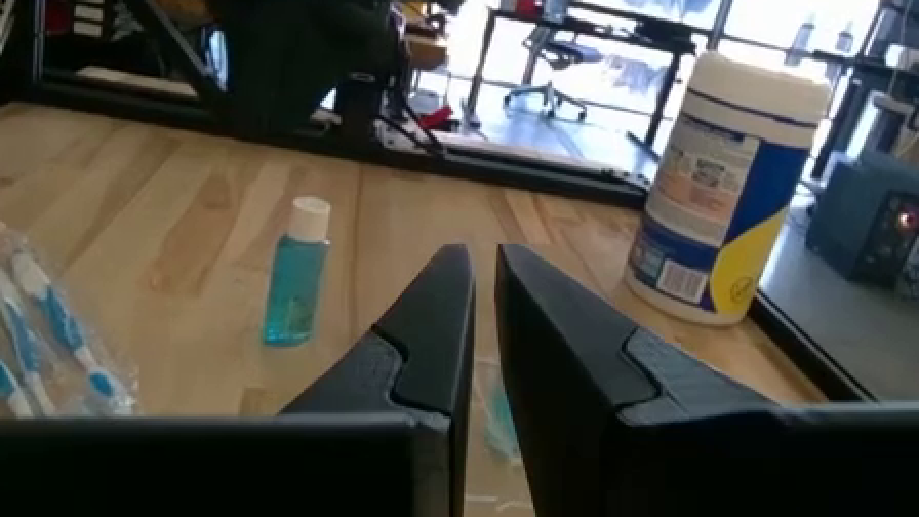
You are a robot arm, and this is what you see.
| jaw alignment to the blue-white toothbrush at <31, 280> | 10 inches left, then 6 inches down. |
